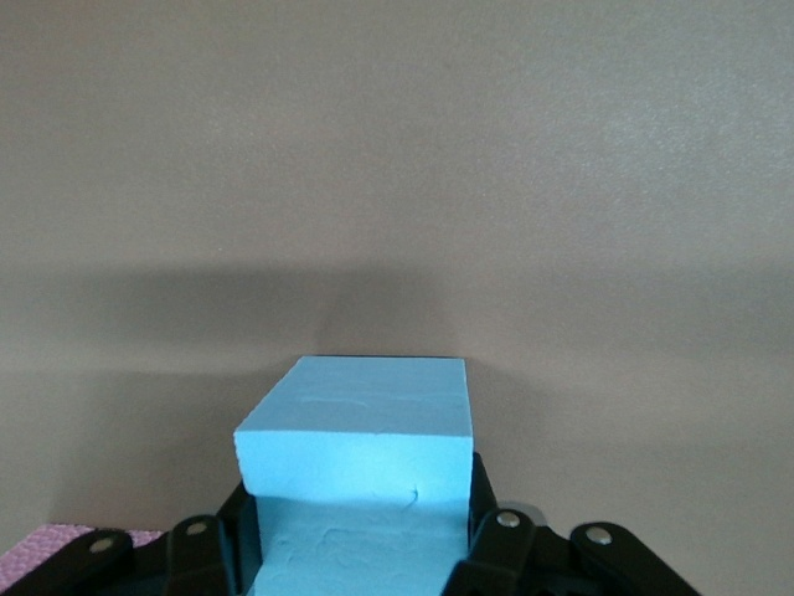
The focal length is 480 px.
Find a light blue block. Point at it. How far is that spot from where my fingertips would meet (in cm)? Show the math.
Where the fingertips would meet: pixel (368, 474), depth ≈ 16.4 cm
Light blue block: pixel (354, 452), depth ≈ 12.0 cm
Forward = object depth - fingertip depth = 12.0 - 16.4 = -4.4 cm
Right of the fingertips ≈ -0.1 cm
Down from the fingertips ≈ -2.2 cm
Distance = sqrt(forward^2 + right^2 + down^2) = sqrt((-4.4)^2 + (-0.1)^2 + (-2.2)^2) = 4.9 cm
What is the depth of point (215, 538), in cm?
10.8
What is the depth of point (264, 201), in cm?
17.6
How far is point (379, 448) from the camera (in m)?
0.119
